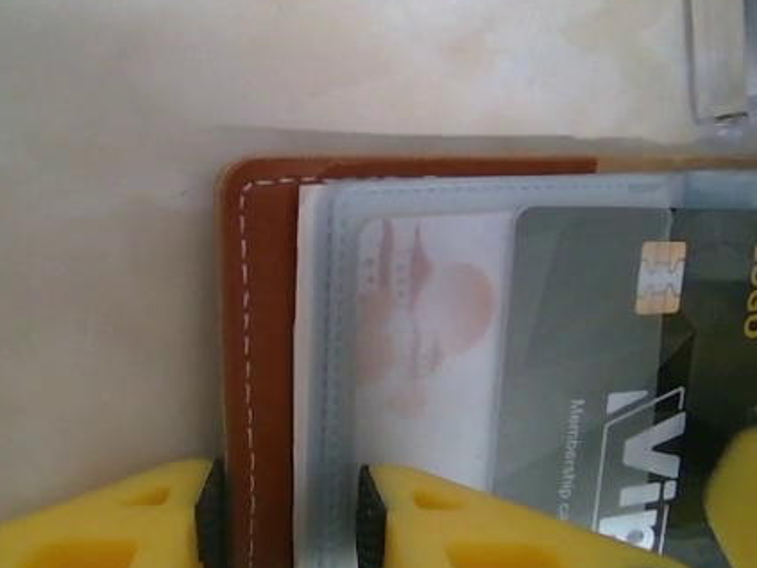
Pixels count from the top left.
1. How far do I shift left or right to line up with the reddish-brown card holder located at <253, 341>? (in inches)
0.2 left
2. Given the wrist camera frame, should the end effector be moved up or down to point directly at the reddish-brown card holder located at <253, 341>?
up
